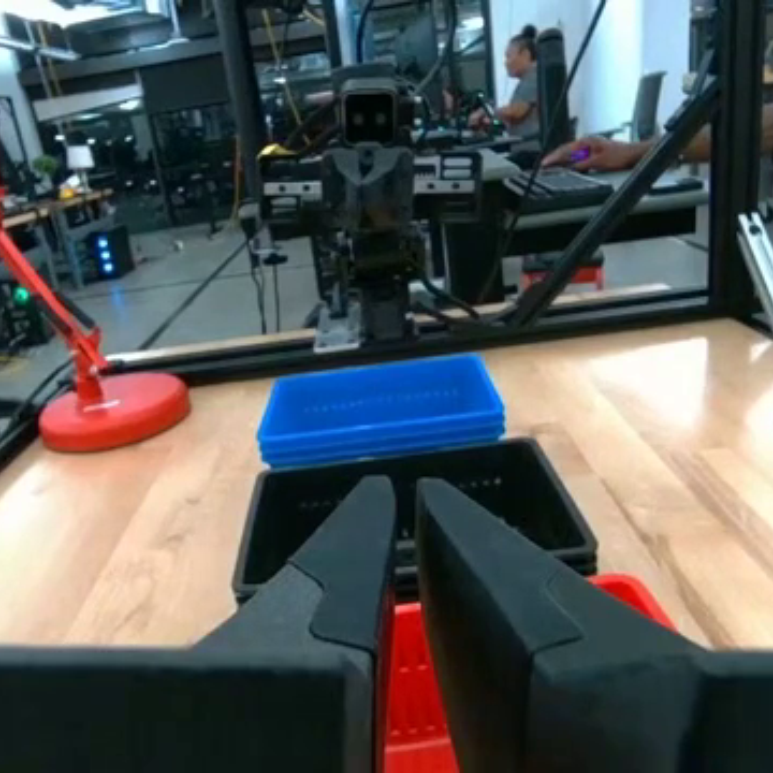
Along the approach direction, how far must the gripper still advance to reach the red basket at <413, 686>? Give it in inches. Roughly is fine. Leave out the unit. 4
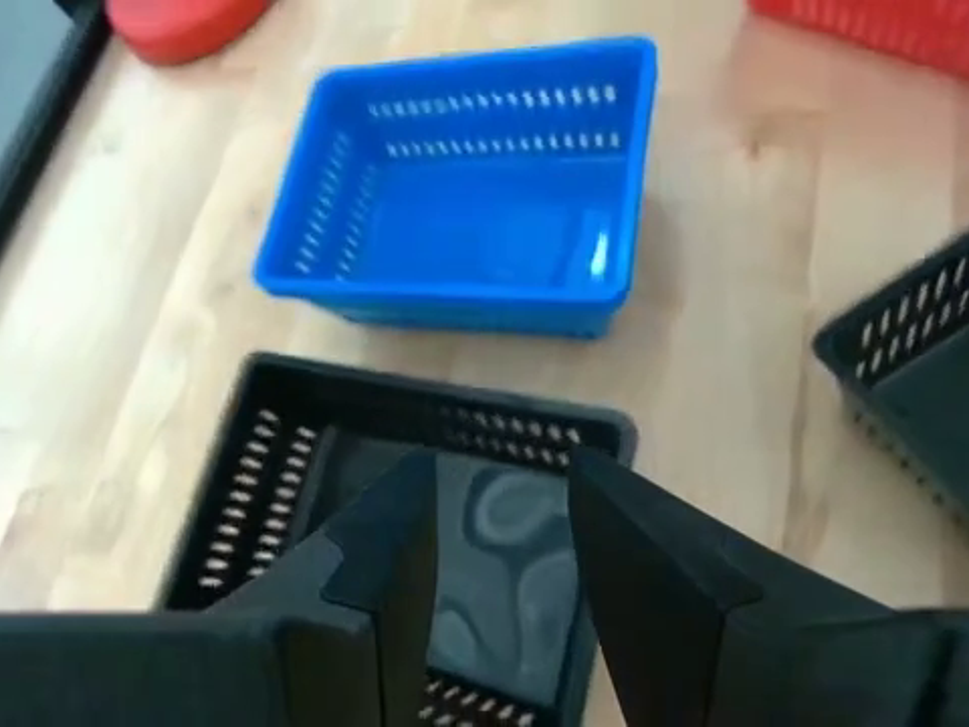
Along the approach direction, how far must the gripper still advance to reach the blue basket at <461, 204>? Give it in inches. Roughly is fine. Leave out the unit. 9
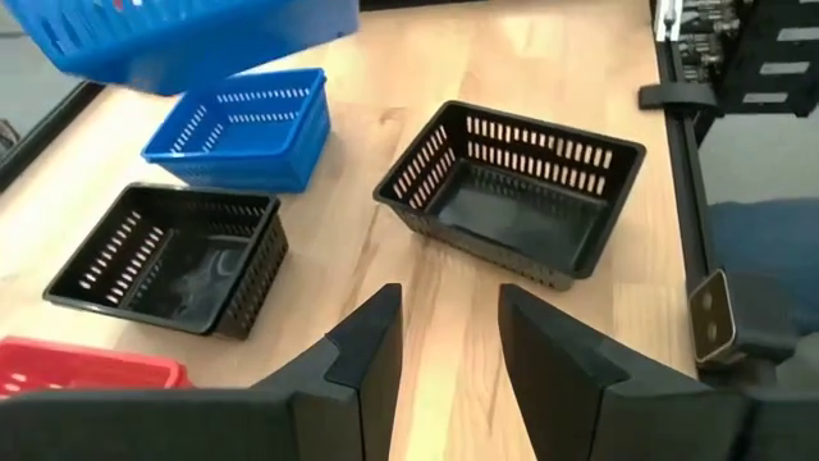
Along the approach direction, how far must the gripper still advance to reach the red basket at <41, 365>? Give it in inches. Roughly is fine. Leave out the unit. 5
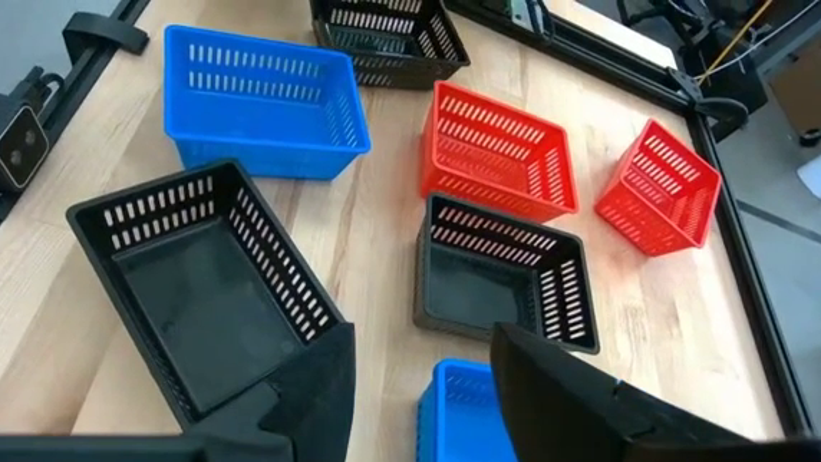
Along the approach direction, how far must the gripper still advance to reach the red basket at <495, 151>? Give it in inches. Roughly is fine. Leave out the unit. 16
